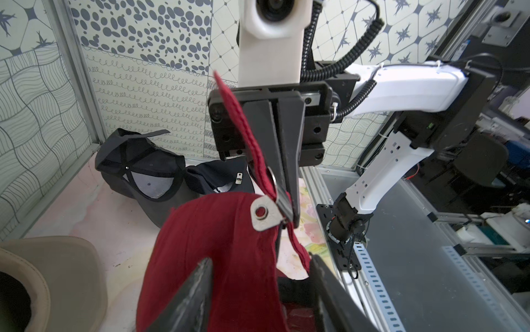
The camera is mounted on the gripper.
If I stand where the camera is, which way do I move my hand to go from the silver buckle seen at (265, 214) to the beige hat seen at (42, 273), right or left?
Answer: left
Sorting items by how far they are from the camera, closest first, does the silver buckle seen at (265, 214) come after the beige hat seen at (42, 273)?
Answer: no
Suppose the image is a map with north at the bottom. Is the silver buckle seen at (265, 214) north of the beige hat seen at (42, 273)?
Answer: no
Zoomed in at the bottom of this image and scrolling up, which of the beige hat seen at (42, 273) or the silver buckle seen at (265, 214) comes into view first?
Answer: the beige hat
